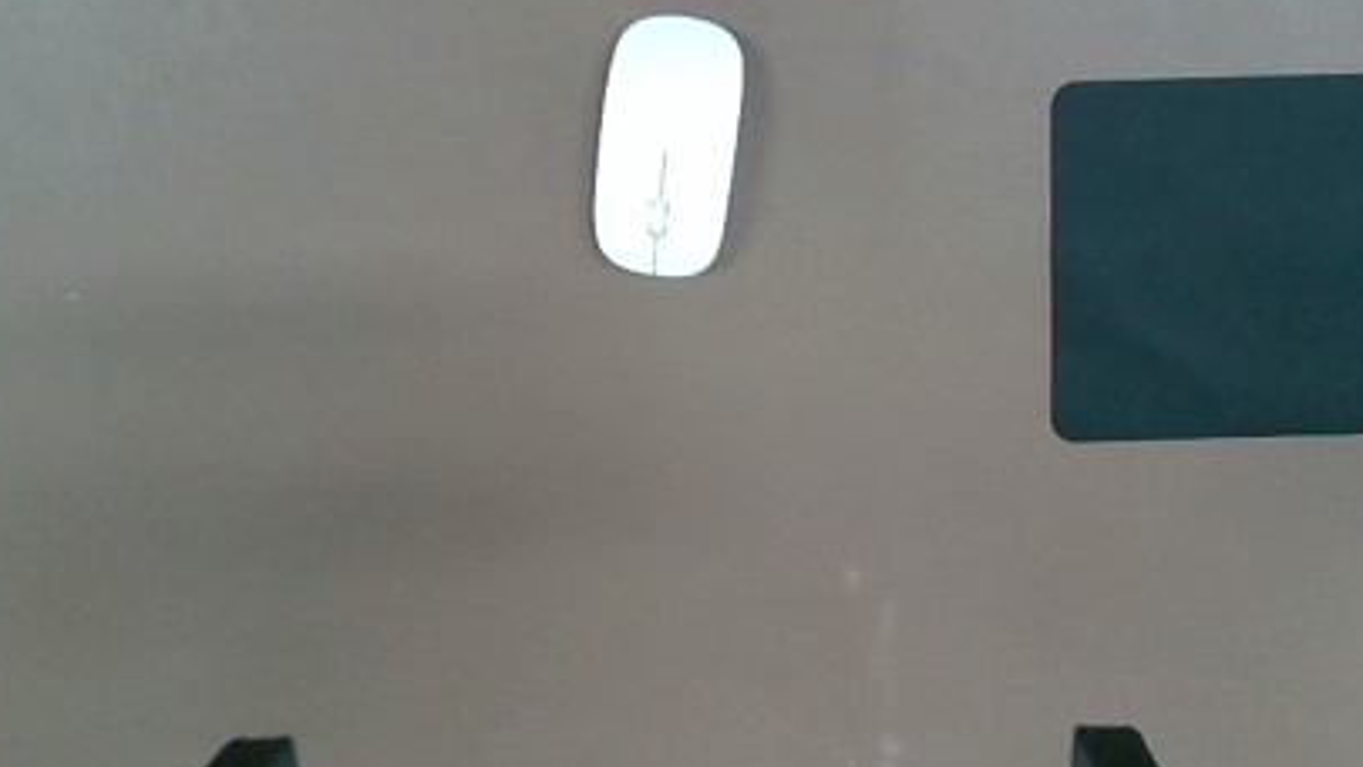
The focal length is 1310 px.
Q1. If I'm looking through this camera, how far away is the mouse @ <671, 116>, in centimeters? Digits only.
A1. 56.5

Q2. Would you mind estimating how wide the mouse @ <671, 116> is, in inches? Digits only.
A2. 2.4

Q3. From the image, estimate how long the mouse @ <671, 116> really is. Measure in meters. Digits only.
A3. 0.111

